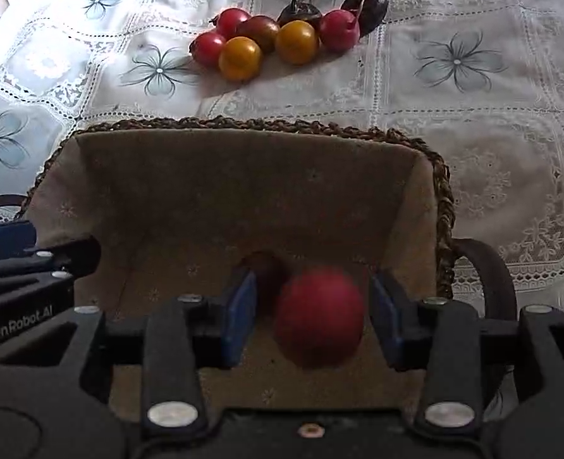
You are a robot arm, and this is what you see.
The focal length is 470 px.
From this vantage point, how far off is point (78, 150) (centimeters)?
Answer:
27.7 cm, roughly.
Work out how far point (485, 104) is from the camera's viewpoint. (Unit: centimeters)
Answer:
About 30.7 cm.
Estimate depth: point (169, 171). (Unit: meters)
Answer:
Its depth is about 0.277 m.
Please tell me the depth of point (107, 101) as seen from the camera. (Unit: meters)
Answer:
About 0.384 m.
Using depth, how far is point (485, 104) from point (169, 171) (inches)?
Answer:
8.8 in or so.
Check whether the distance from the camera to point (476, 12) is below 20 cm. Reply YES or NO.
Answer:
NO.
